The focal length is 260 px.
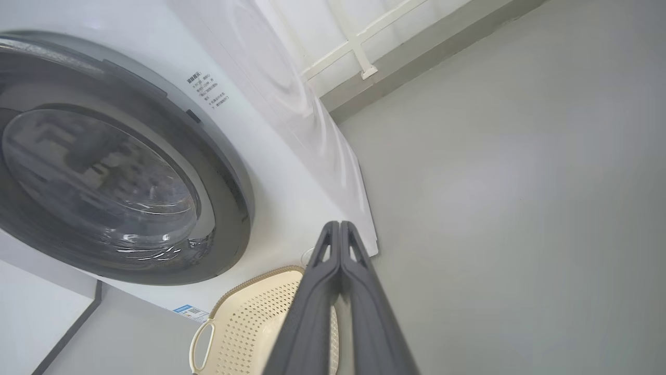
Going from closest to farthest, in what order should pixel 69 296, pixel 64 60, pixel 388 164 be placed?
pixel 64 60, pixel 388 164, pixel 69 296

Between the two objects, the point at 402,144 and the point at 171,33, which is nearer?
the point at 171,33

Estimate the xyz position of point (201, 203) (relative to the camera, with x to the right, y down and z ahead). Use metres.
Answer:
(-0.213, -0.005, 0.425)

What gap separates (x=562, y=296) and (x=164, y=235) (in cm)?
71.8

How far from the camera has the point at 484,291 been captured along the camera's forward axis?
449 mm

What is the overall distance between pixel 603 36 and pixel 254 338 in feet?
4.178

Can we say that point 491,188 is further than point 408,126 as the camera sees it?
No

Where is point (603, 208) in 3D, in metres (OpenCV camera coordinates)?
(0.481, 0.003, 0.422)

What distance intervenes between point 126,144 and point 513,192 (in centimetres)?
71.3

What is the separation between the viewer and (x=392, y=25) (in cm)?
118.8

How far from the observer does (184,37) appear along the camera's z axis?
294mm

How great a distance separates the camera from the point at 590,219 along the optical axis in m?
0.423

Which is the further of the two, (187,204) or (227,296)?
(227,296)

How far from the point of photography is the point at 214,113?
356 mm

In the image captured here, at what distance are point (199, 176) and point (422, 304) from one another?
45.8 cm

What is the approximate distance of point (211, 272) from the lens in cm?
53.4

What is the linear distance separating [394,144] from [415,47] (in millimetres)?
575

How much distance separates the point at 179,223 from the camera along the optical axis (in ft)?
1.632

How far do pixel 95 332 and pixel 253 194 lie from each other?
1481 mm

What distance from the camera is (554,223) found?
452mm

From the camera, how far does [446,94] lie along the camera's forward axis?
90.2 centimetres

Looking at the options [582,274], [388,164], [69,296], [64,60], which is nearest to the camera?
[64,60]

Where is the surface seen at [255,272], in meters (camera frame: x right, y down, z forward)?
(-0.176, 0.155, 0.608)
